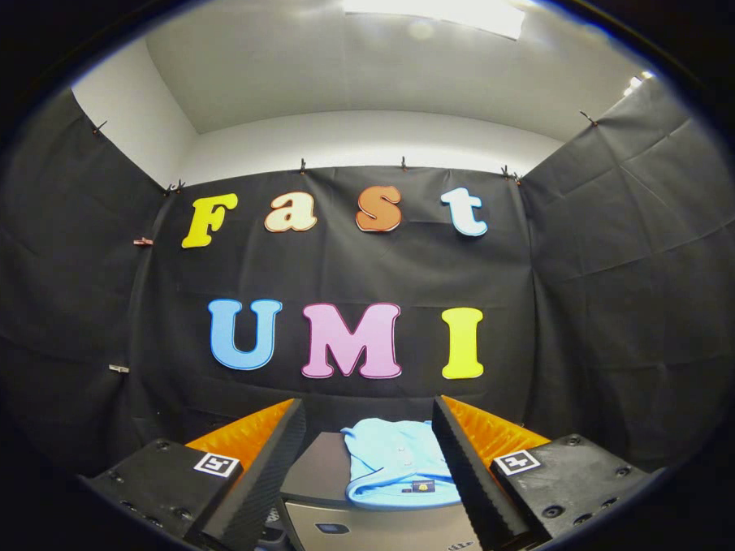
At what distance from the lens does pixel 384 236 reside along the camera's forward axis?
3.481ft

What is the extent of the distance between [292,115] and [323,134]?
1.708 feet

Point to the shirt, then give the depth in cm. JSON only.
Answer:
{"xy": [397, 465], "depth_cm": 30.9}

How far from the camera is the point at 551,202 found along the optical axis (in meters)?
0.933

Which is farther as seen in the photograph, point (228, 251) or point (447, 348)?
point (228, 251)

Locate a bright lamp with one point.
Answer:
(434, 6)

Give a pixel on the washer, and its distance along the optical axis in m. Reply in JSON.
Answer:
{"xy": [320, 473], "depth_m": 0.307}

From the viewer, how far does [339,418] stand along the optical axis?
2.568 ft

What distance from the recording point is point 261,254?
1.033 meters

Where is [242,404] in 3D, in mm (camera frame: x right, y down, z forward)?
(-466, 538, 793)

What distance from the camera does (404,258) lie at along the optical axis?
40.31 inches

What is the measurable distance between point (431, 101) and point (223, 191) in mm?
1853

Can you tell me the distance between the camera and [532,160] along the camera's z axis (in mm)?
1728

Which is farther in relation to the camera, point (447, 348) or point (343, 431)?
point (447, 348)

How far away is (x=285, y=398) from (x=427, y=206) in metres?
1.055

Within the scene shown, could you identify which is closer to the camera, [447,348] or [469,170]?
[447,348]

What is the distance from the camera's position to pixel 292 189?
1165mm

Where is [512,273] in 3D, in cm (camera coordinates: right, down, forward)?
(61.2, -1.9, 100.5)

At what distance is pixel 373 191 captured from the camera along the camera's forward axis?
1144 millimetres

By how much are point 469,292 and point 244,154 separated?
194.2 centimetres
